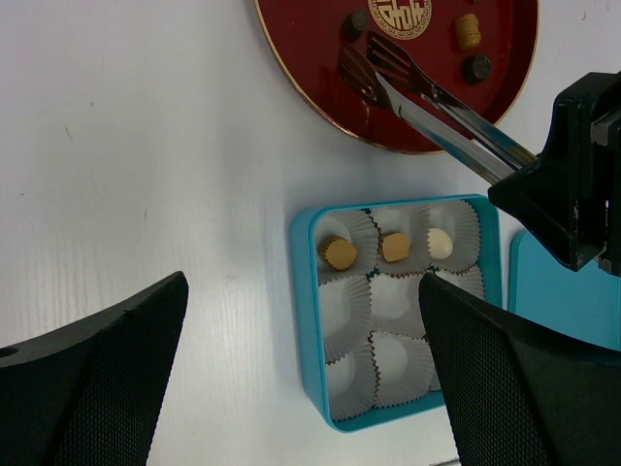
Which sideways nudge to the lid at (572,303) is the risky one with the gold round emblem at (404,19) nearby, right or left from the camera's view? left
To push the gold round emblem at (404,19) closer to the lid at (572,303), which way in the camera image should the gripper shove it, left or right? right
